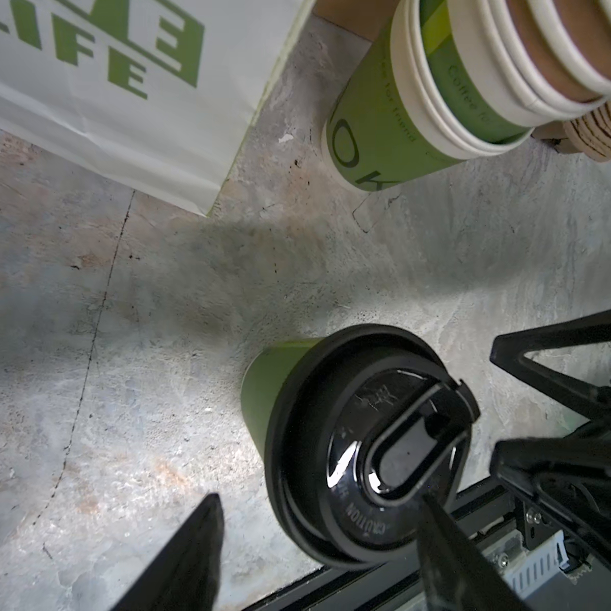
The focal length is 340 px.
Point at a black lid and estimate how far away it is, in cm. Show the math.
Location: (372, 427)
Opposite edges: (286, 531), (438, 359)
Span in pixels = √((438 - 286)² + (531 - 359)²) = 230 px
Real span ≈ 7.8 cm
Depth = focal length × real span / span in pixels = 340 × 7.8 / 230 = 11.5 cm
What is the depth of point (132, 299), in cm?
20.0
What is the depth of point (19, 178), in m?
0.177
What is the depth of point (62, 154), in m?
0.169
